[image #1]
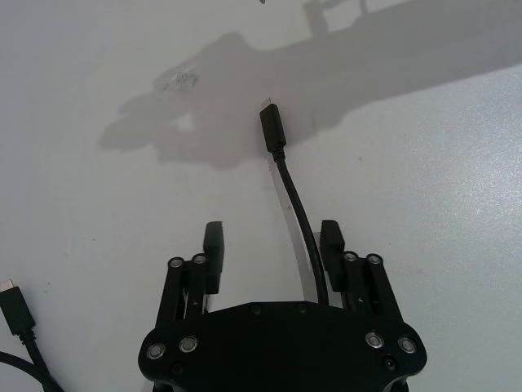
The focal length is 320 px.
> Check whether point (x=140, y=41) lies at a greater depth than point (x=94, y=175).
Yes.
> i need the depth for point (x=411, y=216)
6.9 in, roughly.
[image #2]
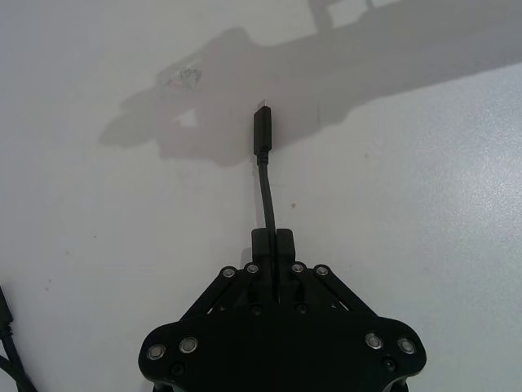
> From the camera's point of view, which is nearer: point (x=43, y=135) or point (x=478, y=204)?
Closer: point (x=478, y=204)
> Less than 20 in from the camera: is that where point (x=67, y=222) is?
Yes.
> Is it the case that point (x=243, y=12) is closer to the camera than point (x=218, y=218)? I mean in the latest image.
No.
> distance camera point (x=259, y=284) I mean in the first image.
The camera is 6.7 in from point (x=259, y=284).
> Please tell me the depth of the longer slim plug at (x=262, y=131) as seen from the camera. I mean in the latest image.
7.3 in from the camera.
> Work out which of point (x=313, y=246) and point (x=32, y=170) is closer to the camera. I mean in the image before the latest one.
Looks like point (x=313, y=246).
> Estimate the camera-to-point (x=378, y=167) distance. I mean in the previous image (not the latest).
7.4 in, roughly.
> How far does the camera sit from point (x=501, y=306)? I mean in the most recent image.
About 6.1 in from the camera.
